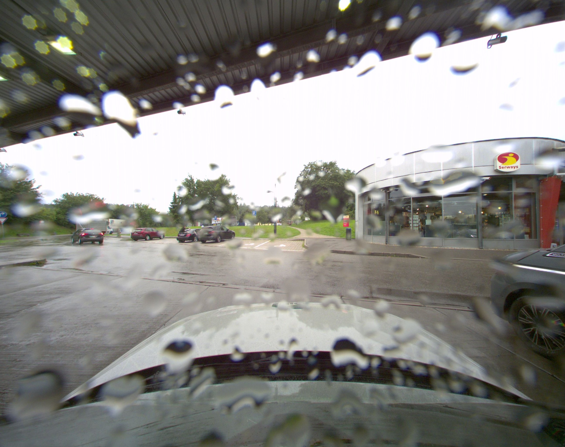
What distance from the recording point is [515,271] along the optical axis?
2665 mm

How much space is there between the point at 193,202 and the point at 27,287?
5180 centimetres

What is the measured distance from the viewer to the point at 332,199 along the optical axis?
43724 mm

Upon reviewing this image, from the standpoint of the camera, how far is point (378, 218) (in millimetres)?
20907

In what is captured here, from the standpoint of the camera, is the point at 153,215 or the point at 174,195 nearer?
the point at 174,195

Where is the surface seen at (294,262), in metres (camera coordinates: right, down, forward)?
(0.31, 1.57, 8.35)

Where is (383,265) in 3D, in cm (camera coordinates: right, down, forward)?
(346, 153, 753)

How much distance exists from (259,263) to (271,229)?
20270 millimetres

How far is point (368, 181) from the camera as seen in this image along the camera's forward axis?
15182mm

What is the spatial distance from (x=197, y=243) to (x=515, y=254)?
2125cm

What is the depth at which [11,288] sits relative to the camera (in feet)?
17.2

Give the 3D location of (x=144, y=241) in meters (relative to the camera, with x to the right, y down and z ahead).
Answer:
(-16.81, 2.27, 24.98)

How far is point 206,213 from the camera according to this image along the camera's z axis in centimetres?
6055

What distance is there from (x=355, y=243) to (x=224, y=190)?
4360cm

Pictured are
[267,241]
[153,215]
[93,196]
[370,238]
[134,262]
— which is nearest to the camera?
[134,262]

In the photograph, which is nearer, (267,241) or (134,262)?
(134,262)

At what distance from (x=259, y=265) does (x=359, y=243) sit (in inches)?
331

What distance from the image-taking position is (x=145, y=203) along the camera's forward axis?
7788cm

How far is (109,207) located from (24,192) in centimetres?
3520

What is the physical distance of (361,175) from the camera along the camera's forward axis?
16.1 m

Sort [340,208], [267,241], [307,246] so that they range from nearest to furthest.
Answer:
[307,246], [267,241], [340,208]

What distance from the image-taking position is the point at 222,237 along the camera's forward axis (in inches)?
833

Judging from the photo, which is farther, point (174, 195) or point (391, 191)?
point (174, 195)
